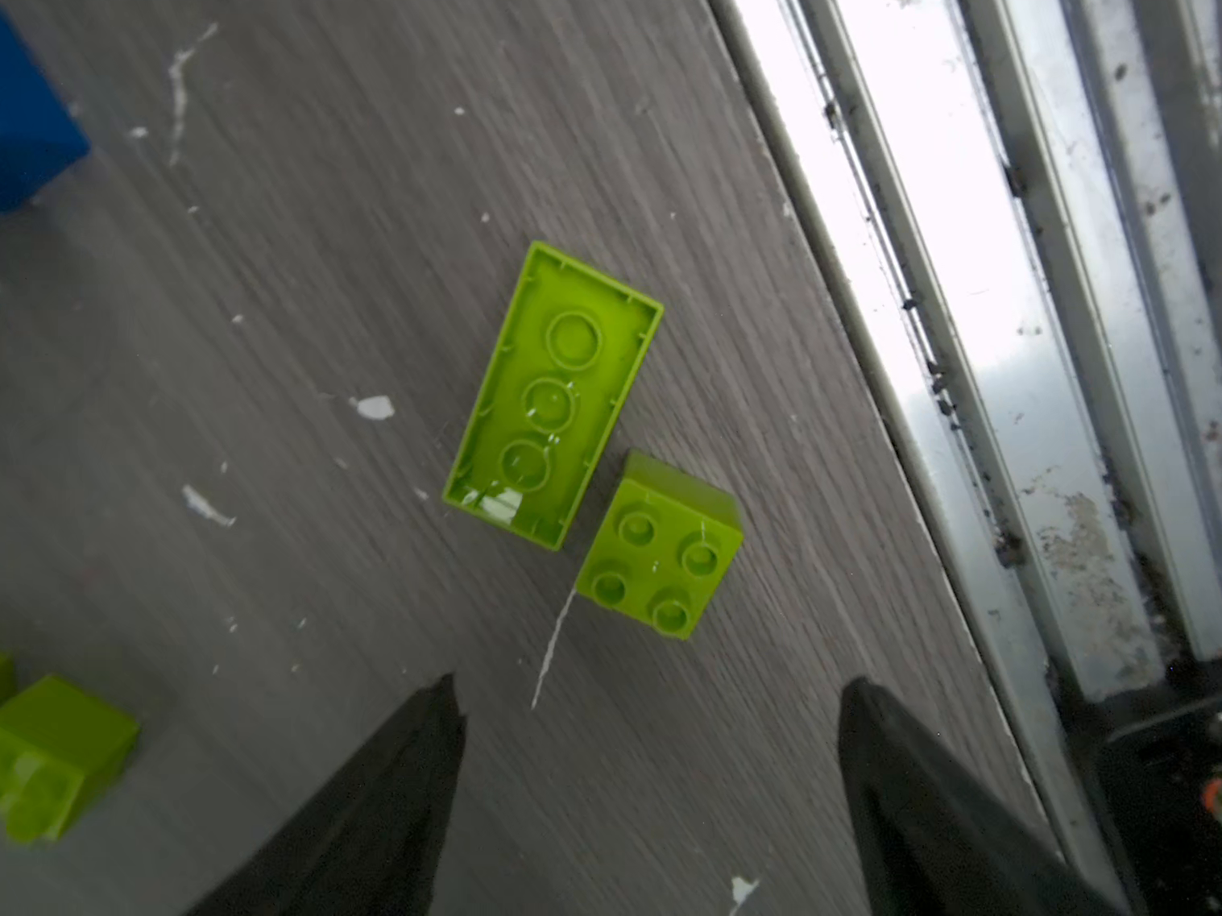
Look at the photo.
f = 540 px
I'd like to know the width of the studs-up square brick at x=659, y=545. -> The width of the studs-up square brick at x=659, y=545 is 31 mm.
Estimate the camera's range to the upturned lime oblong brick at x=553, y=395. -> From the look of it, the upturned lime oblong brick at x=553, y=395 is 131 mm from the camera.
